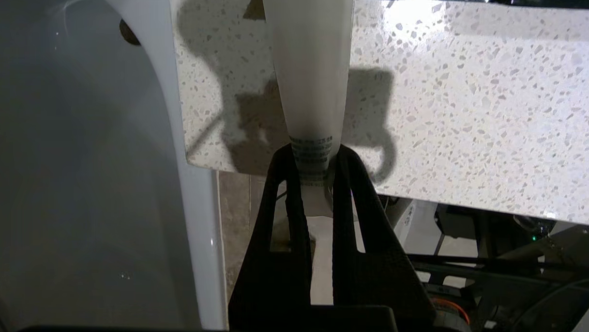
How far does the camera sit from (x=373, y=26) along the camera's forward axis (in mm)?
200

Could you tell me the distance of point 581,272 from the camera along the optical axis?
1.183 feet

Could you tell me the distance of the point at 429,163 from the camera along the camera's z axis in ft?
0.769

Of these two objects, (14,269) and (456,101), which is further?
(14,269)

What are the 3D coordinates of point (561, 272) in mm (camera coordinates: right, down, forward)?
(308, 123, 363)

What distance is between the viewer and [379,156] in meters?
0.239

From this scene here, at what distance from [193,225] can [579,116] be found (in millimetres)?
586

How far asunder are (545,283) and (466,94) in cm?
28.7

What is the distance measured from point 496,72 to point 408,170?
8.5 centimetres

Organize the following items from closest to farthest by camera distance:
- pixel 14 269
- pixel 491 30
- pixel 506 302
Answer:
pixel 491 30, pixel 506 302, pixel 14 269

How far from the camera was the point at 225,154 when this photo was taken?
0.860ft

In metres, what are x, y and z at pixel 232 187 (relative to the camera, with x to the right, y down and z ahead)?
(-0.118, 0.040, 0.594)

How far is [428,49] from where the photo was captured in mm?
200

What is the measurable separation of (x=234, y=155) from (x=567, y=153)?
0.783 ft

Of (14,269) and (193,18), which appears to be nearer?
(193,18)

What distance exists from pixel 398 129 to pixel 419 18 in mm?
72

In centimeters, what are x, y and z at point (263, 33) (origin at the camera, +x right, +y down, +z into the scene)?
(-2.1, -8.9, 21.2)

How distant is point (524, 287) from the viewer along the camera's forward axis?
0.361 m

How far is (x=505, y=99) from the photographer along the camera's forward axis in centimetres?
20.6

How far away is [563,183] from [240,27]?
9.88 inches

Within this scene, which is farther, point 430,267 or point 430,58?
point 430,267

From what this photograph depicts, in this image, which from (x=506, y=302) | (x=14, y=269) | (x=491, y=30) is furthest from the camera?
(x=14, y=269)

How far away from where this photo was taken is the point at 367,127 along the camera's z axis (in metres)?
0.230
